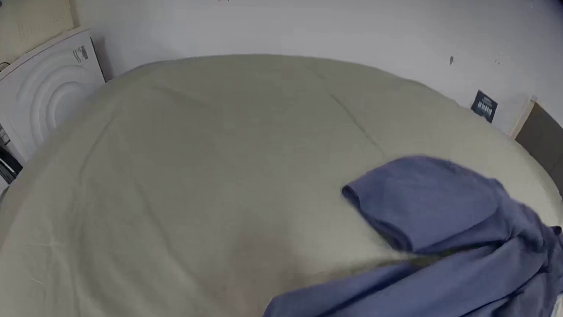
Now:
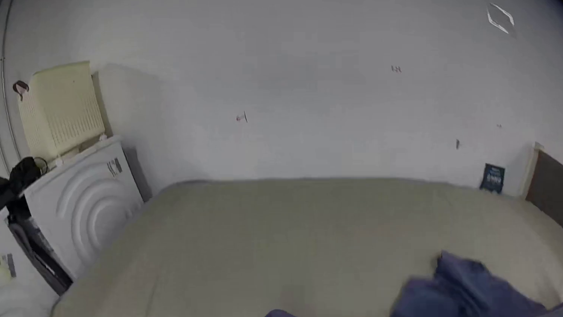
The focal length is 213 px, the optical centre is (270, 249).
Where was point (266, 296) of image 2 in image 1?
[233, 108]
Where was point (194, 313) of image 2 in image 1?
[146, 130]
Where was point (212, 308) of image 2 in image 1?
[168, 123]
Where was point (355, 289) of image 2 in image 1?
[336, 111]
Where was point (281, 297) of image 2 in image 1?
[250, 108]
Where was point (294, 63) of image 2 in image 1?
out of view
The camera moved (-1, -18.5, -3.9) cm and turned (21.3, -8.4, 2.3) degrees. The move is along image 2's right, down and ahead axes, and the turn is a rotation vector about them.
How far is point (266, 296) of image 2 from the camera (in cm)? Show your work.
In image 1: (233, 108)
Lens distortion: too large to triangulate
Depth: about 39.0 cm
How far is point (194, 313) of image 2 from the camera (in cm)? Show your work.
In image 1: (146, 130)
Lens distortion: too large to triangulate
Depth: about 37.6 cm
